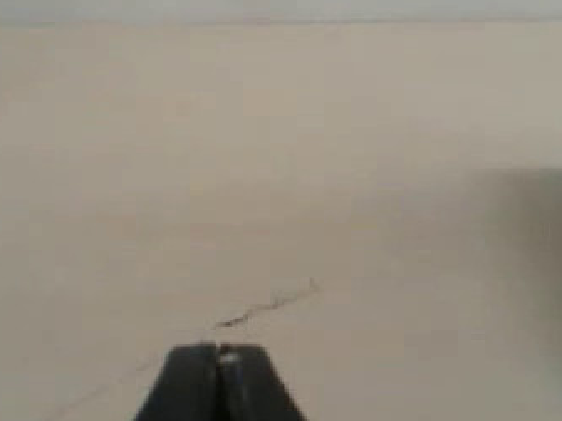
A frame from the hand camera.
| the spot at x=499, y=54 depth estimate | 0.626 m |
| the spot at x=212, y=66 compared to the spot at x=507, y=349, nearer | the spot at x=507, y=349 |
| the spot at x=275, y=264 depth (from camera) | 0.421 m |
| the spot at x=296, y=359 distance to camera | 0.368 m |
| camera-to-spot at x=197, y=378 distance | 0.103 m |
